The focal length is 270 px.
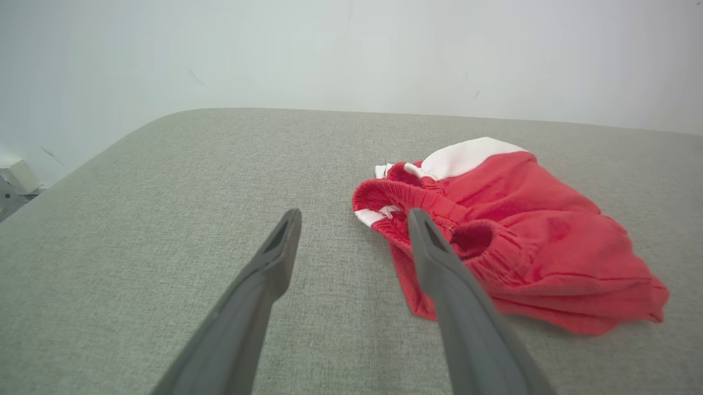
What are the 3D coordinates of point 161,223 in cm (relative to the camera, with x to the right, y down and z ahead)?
(-16.0, 1.2, 21.7)

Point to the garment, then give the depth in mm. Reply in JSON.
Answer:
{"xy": [522, 253], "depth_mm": 120}

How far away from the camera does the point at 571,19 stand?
0.482 meters

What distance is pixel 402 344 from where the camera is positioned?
6.08 inches

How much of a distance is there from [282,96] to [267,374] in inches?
22.45

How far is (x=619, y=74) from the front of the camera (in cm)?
52.9

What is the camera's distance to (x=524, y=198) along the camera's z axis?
191mm

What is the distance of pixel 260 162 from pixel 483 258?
0.239 m

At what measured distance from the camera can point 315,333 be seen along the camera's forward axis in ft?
0.520

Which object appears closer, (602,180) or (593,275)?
(593,275)

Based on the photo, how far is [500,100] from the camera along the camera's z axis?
577 mm

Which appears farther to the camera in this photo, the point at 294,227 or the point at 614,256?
the point at 614,256

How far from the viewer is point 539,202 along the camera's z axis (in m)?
0.189

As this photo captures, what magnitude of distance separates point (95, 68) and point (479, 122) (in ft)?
2.580

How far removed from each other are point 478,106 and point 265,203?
1.808ft

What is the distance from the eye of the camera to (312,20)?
505mm

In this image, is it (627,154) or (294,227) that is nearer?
(294,227)

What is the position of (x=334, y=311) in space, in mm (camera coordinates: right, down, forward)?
(-12, 65, 167)
